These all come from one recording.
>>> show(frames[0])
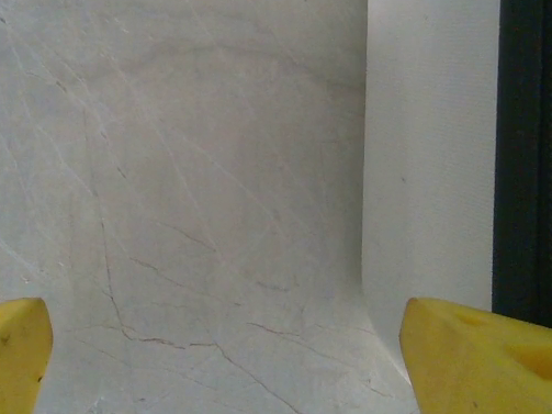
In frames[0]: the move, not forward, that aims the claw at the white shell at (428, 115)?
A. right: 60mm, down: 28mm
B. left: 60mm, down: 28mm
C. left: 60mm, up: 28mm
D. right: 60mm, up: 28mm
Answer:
D.
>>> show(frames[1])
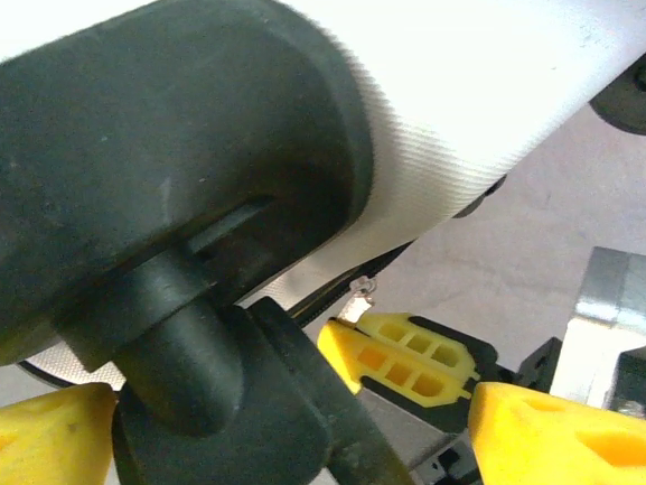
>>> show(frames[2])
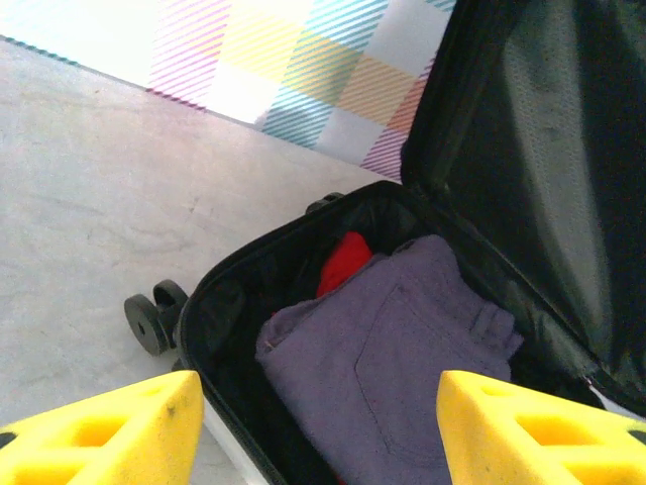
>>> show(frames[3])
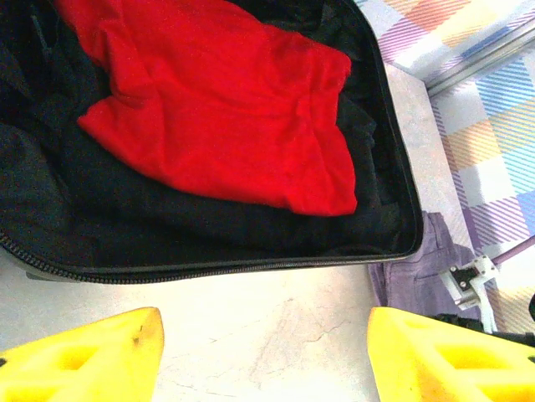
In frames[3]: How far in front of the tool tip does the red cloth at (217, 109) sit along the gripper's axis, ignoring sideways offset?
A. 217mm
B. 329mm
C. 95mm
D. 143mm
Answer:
A.
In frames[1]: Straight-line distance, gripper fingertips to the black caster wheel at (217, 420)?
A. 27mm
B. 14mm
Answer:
A.
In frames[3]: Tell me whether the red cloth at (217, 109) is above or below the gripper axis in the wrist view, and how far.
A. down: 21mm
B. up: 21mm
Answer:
B.
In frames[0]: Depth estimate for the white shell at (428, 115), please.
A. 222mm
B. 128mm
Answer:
B.
